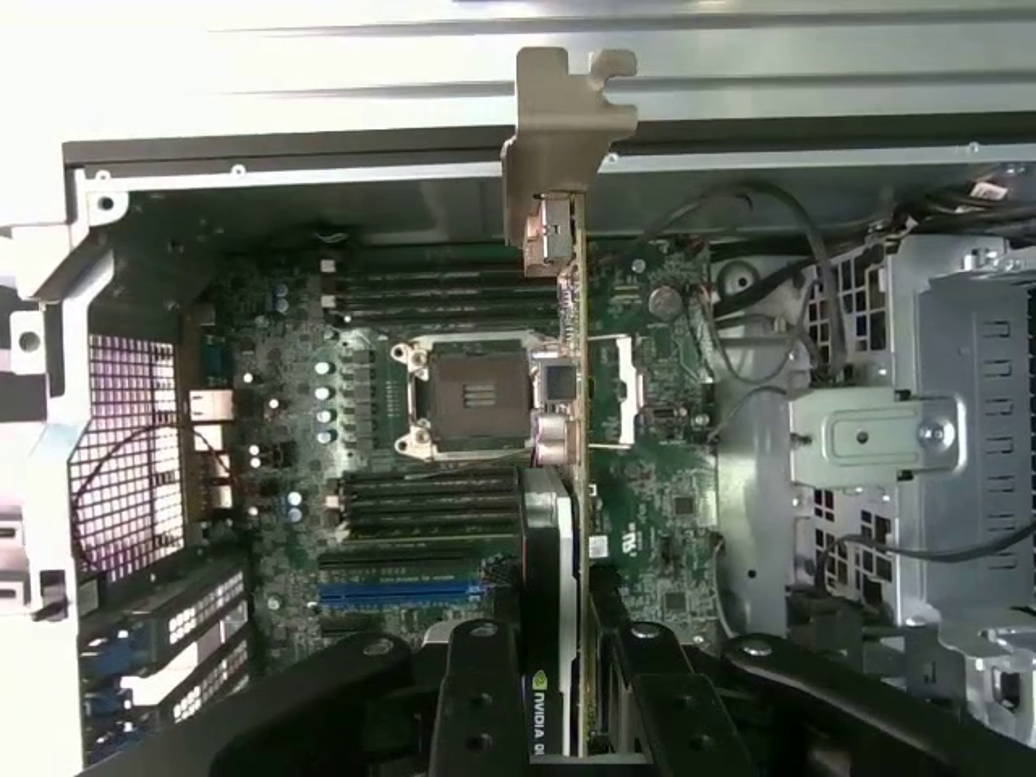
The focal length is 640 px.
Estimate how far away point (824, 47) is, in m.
0.239
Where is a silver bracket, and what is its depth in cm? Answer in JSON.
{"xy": [853, 436], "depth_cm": 30.9}
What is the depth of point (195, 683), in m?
0.310
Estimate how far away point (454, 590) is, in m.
0.378
